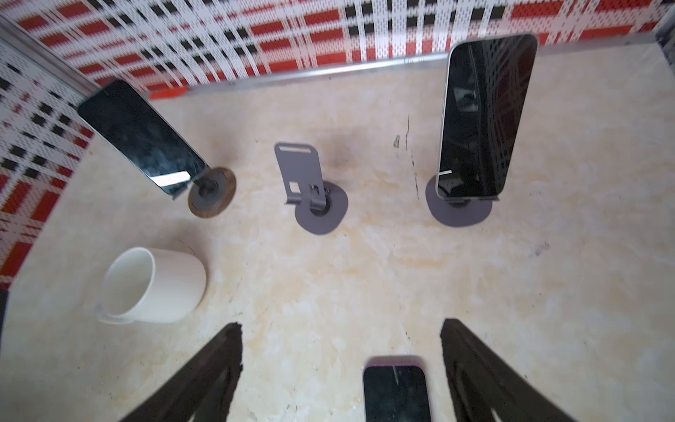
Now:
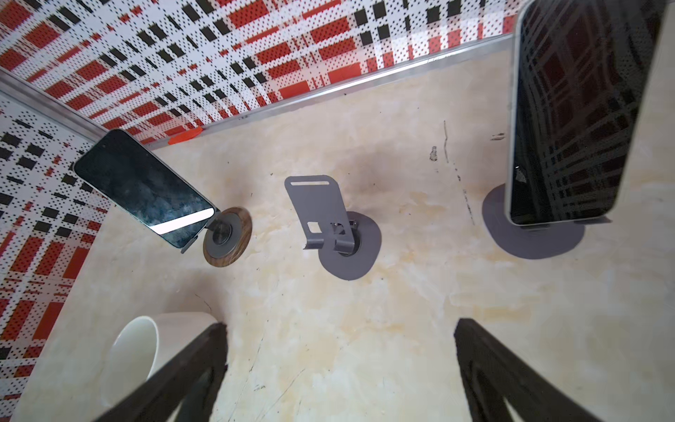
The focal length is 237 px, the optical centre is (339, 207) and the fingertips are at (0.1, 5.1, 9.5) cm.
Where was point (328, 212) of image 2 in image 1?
[307, 177]
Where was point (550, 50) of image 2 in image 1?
[473, 75]
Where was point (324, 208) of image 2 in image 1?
[305, 173]
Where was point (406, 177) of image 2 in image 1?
[373, 158]
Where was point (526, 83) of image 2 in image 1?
[456, 96]
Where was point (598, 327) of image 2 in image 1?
[487, 274]
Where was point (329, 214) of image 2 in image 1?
[308, 178]
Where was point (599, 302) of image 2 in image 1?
[490, 258]
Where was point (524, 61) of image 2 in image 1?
[454, 80]
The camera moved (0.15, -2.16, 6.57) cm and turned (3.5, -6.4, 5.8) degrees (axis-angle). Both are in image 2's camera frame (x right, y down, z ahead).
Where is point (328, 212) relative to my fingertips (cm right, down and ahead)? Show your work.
Same point in image 1: (307, 177)
Lens distortion: small, but non-square pixels can throw off triangulation
Depth by eye: about 23.6 cm
Right of the camera = (x - centre x) * depth / focal length = (328 - 339) * 23.6 / 237 = -1.1 cm
Down from the camera = (y - centre y) * depth / focal length = (212 - 207) * 23.6 / 237 = 0.5 cm
Offset = (right, down, depth) - fingertips = (-1.1, 0.5, 23.6) - (0.1, 5.1, 9.5) = (-1.2, -4.6, 14.1) cm
Between the fingers? no
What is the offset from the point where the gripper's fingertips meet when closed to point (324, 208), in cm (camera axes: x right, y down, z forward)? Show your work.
Same point in image 1: (305, 173)
Lens distortion: small, but non-square pixels can throw off triangulation
Depth by eye: about 23.3 cm
Right of the camera = (x - centre x) * depth / focal length = (324 - 339) * 23.3 / 237 = -1.5 cm
Down from the camera = (y - centre y) * depth / focal length = (208 - 207) * 23.3 / 237 = 0.1 cm
Offset = (right, down, depth) - fingertips = (-1.5, 0.1, 23.3) - (0.1, 5.1, 9.5) = (-1.6, -5.0, 13.8) cm
Between the fingers? no
